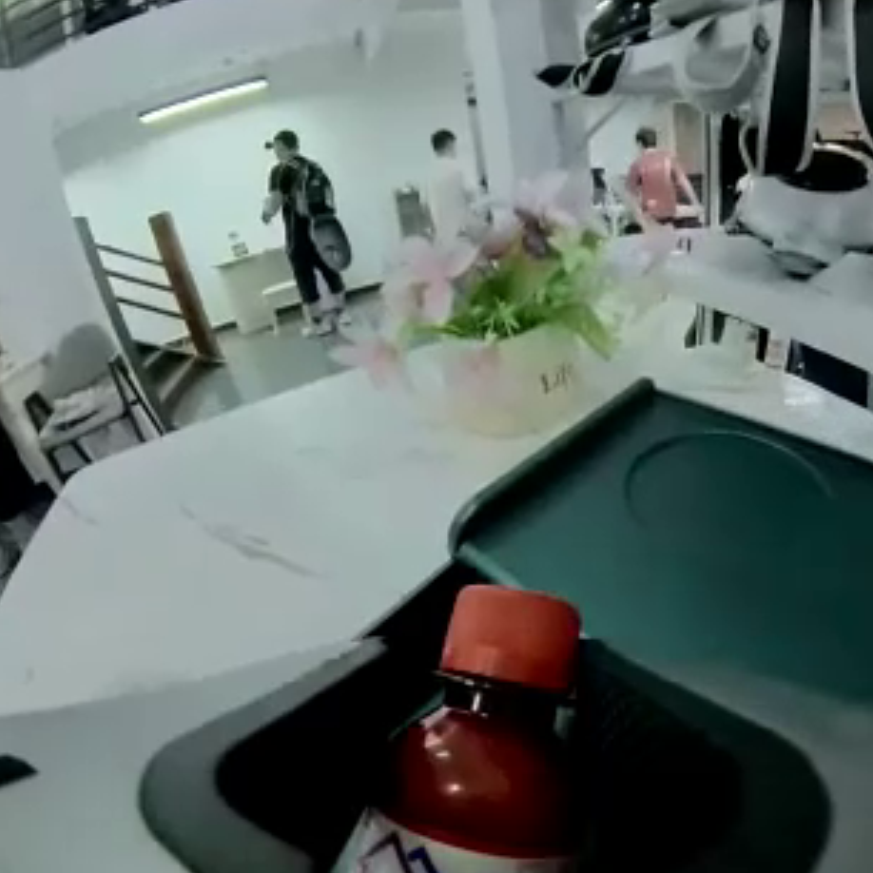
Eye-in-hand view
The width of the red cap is 2 centimeters.
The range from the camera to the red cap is 9 centimeters.
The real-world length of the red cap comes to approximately 3 centimeters.
